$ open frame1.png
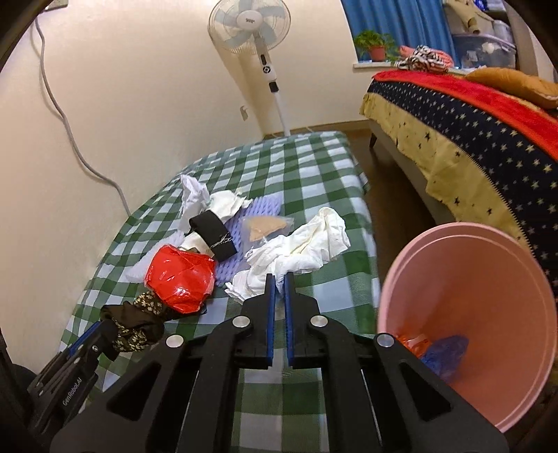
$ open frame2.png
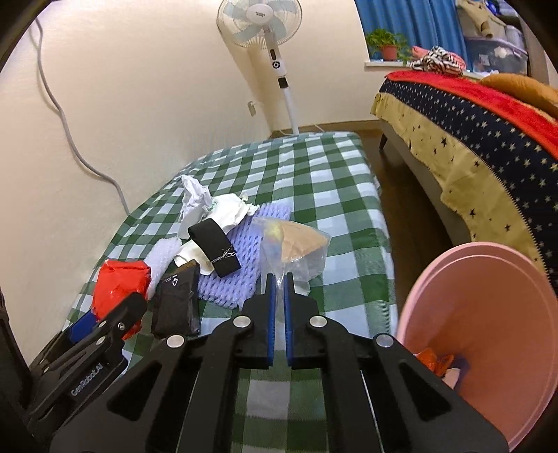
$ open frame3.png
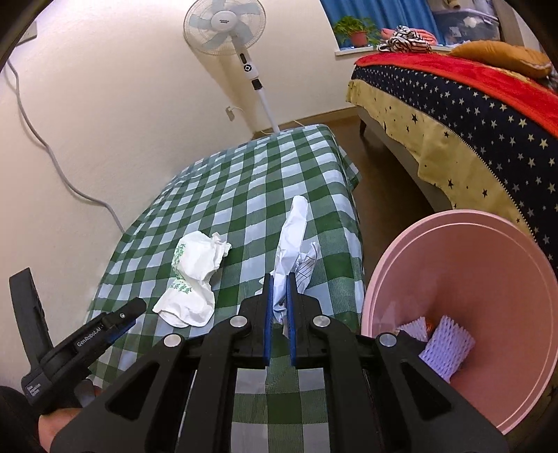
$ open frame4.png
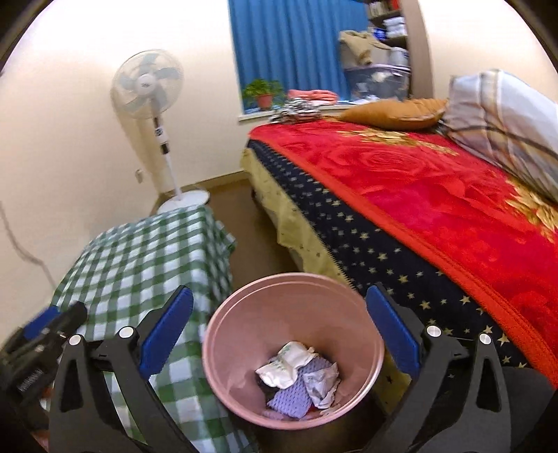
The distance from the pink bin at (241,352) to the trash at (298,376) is 12.9 cm.
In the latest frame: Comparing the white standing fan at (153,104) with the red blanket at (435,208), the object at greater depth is the white standing fan.
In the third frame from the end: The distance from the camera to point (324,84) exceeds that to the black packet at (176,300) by 93.9 cm.
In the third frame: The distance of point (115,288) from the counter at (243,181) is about 30.9 cm.
